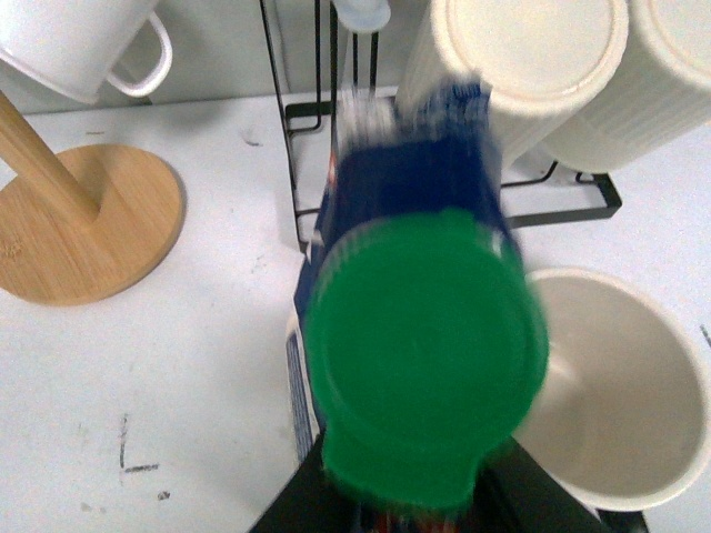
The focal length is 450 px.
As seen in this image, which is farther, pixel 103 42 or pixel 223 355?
pixel 223 355

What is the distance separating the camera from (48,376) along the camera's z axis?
0.249 metres

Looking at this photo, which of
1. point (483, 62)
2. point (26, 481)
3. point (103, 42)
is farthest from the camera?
point (26, 481)

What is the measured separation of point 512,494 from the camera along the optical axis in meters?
0.064

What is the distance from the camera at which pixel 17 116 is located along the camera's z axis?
218mm

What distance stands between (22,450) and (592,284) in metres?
0.294

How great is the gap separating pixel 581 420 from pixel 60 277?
311 millimetres

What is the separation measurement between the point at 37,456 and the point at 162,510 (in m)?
0.074

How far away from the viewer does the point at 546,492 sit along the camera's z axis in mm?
64

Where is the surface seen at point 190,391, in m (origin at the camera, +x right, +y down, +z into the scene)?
(-0.092, 0.066, 0.247)

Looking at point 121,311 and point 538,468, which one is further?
point 121,311

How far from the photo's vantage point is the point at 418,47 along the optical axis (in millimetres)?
175

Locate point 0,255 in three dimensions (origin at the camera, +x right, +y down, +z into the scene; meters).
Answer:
(-0.221, -0.011, 0.273)

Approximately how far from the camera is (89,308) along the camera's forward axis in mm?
271

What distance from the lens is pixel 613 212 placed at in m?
0.310

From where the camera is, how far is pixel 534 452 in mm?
227

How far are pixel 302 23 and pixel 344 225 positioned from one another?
0.283 metres
